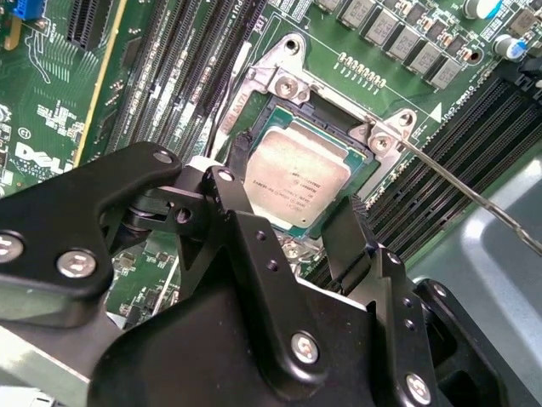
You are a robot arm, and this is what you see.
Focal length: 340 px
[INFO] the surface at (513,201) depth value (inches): 6
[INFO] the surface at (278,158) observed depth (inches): 6
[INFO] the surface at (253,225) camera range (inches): 3
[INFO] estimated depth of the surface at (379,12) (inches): 5
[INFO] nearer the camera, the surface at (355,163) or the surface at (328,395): surface at (328,395)
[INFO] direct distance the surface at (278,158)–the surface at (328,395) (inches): 4
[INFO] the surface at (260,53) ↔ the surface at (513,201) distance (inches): 5
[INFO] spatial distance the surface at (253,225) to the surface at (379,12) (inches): 3
